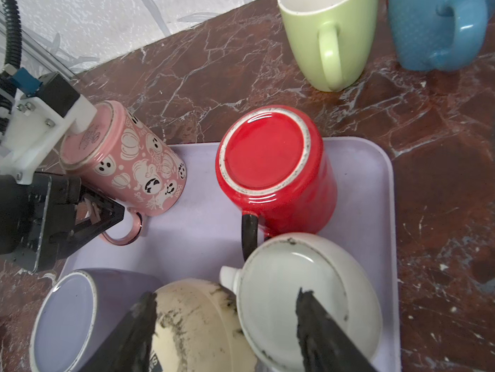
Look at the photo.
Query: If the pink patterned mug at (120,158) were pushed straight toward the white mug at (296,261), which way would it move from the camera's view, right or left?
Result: right
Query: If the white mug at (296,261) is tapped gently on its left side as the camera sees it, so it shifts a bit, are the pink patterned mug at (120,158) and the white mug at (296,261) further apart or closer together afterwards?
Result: further apart
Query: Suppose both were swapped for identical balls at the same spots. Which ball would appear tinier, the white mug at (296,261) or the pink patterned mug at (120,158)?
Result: the pink patterned mug
